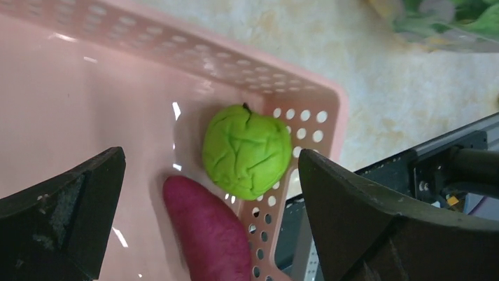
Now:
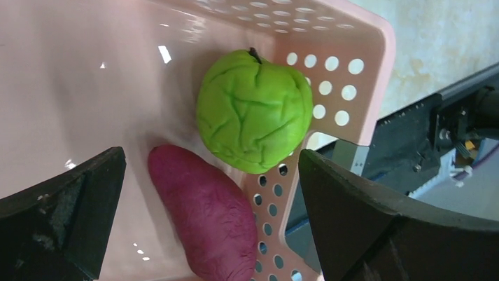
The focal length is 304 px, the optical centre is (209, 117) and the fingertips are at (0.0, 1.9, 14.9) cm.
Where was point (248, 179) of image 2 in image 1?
[244, 211]
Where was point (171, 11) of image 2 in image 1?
[185, 76]
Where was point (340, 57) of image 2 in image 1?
[311, 110]
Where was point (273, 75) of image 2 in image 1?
[260, 121]
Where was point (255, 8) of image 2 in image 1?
[245, 75]
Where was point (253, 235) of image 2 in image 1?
[247, 256]
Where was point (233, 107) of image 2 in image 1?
[229, 143]
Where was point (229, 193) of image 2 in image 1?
[228, 217]
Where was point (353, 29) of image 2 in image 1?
[316, 89]
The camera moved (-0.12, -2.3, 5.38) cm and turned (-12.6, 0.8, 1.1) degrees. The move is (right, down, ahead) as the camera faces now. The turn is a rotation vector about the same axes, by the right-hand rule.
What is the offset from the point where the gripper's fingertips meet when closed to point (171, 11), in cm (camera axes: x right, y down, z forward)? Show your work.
In image 1: (185, 76)
Lens distortion: small
Corrected for the turn = (185, 76) rotated by (12.6, -0.8, -1.1) degrees = (178, 5)
Disparity in x = 178 − 171 = 7 px, too small to triangulate
Estimated depth ≈ 17.7 cm
Right of the camera = (x − centre x) × depth / focal length = (171 − 209) × 17.7 / 304 = -2.2 cm
Down from the camera = (y − centre y) × depth / focal length = (11 − 117) × 17.7 / 304 = -6.2 cm
Offset = (right, down, depth) − fingertips = (-2.2, -6.2, 17.7) − (0.0, 1.9, 14.9) = (-2.2, -8.1, 2.8) cm
Between the fingers? no
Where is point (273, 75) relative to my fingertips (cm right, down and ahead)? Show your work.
In image 1: (260, 121)
Lens distortion: small
Corrected for the turn = (260, 121) rotated by (12.6, -0.8, -1.1) degrees = (256, 52)
Disparity in y = 52 − 75 = -23 px
Pixels from centre = 52 − 117 = -65 px
Depth = (focal length × move down − pixels from centre × move ahead) / disparity = (304 × (-2.3) − (-65) × 5.38) / (-23) = (-699.2 − (-349.7)) / (-23) = -349.5 / (-23) = 15.2 cm
Right of the camera = (x − centre x) × depth / focal length = (273 − 209) × 15.2 / 304 = 3.2 cm
Down from the camera = (y − centre y) × depth / focal length = (75 − 117) × 15.2 / 304 = -2.1 cm
Offset = (right, down, depth) − fingertips = (3.2, -2.1, 15.2) − (0.0, 1.9, 14.9) = (3.2, -4.0, 0.3) cm
Between the fingers? no
